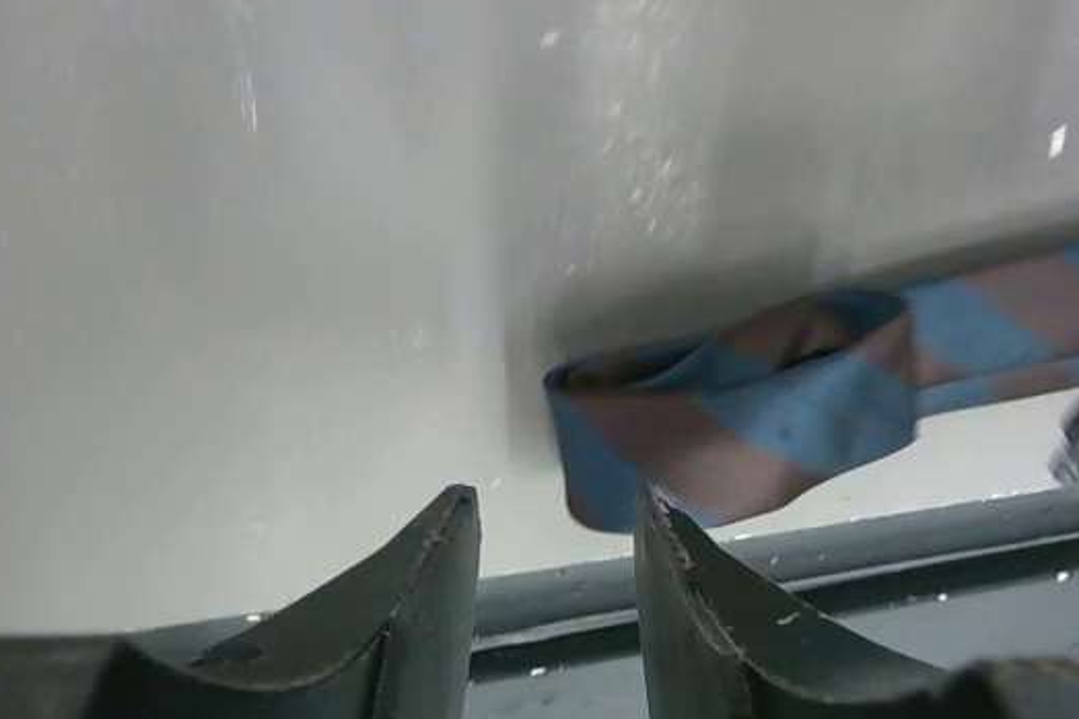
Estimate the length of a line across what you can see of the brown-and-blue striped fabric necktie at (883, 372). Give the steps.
Real size: about 4.0 cm
Endpoints: (861, 290), (903, 445)
Size in pixels = sqrt((903 - 861)^2 + (445 - 290)^2) = 161 px
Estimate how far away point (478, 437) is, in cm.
20.9
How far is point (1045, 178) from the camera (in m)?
0.216
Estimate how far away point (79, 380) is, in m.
0.177
